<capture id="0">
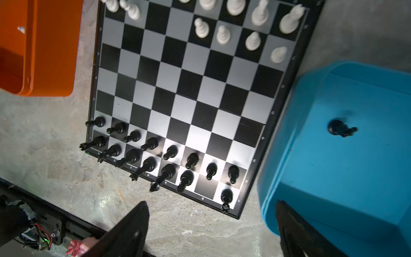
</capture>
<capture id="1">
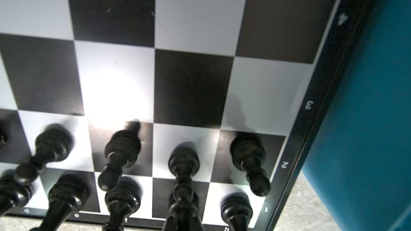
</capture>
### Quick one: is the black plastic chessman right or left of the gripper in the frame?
left

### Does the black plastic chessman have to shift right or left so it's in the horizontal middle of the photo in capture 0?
left

